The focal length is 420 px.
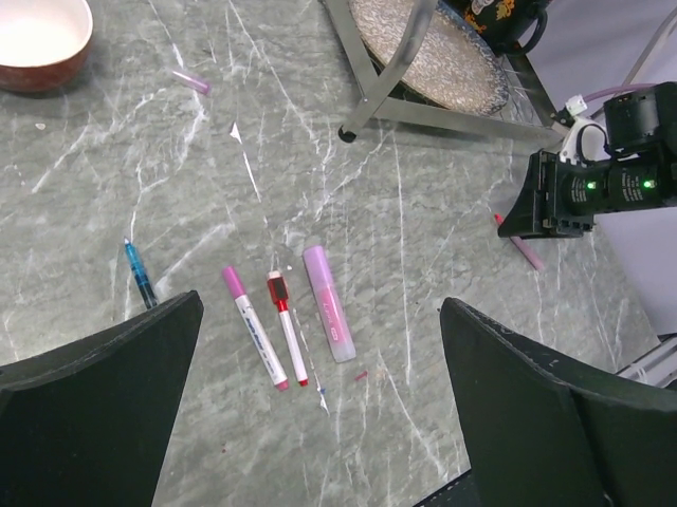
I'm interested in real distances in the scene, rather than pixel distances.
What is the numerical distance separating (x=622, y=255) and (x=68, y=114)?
0.847 m

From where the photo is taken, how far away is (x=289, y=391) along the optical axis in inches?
14.86

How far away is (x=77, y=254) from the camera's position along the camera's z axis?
1.116ft

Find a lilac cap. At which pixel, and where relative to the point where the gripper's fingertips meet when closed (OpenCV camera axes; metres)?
(316, 264), offset (-0.014, -0.009, 0.267)

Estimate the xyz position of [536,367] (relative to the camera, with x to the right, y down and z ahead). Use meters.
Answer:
(0.041, 0.023, 0.084)

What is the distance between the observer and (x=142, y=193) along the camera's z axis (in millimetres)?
382

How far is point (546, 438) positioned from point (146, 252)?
1.177 ft

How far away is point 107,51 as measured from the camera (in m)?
0.418

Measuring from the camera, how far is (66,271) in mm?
332

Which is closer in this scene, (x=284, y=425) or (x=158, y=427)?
(x=158, y=427)

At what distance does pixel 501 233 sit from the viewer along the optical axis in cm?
56.9

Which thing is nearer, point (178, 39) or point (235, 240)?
point (235, 240)

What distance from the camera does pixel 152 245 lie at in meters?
0.370

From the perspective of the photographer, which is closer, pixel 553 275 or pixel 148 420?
pixel 148 420

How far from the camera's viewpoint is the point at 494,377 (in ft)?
0.325

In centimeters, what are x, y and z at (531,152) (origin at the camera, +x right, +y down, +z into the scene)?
(33.0, -17.6, 69.8)

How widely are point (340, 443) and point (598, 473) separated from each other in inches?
13.77

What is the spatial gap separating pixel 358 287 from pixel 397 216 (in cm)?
11.6
